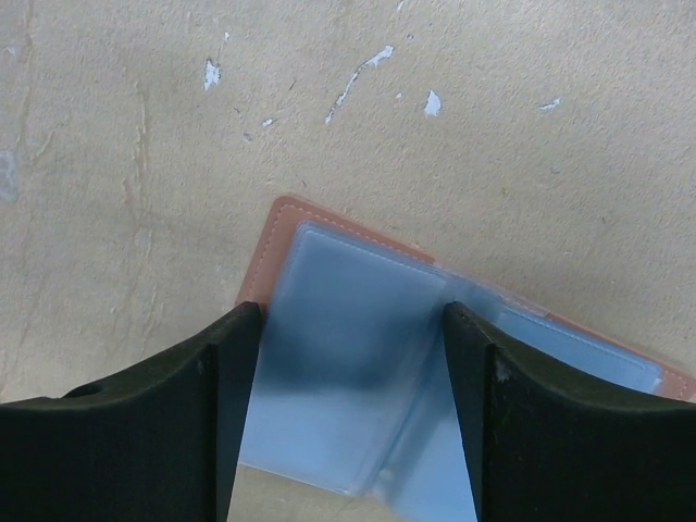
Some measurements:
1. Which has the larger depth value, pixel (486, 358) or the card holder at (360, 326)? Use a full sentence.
When pixel (486, 358) and the card holder at (360, 326) are compared by camera distance, the farther is the card holder at (360, 326).
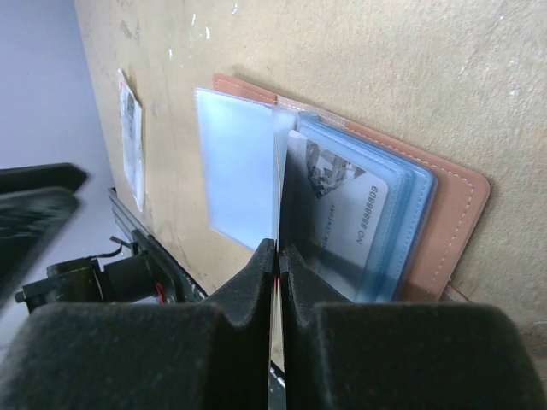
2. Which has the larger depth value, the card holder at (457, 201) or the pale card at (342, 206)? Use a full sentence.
When the card holder at (457, 201) and the pale card at (342, 206) are compared by camera distance, the farther is the pale card.
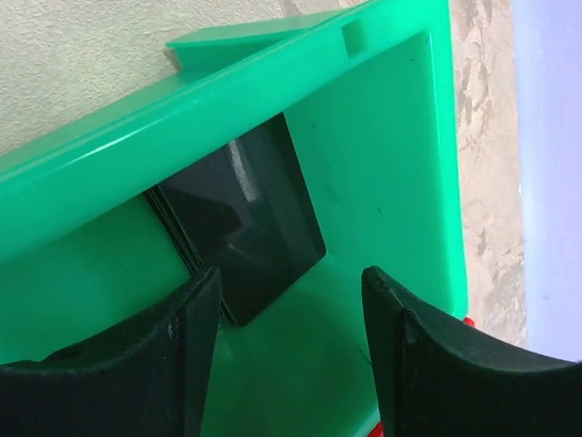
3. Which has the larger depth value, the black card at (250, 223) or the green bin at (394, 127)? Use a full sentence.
When the black card at (250, 223) and the green bin at (394, 127) are compared by camera distance, the farther is the black card.
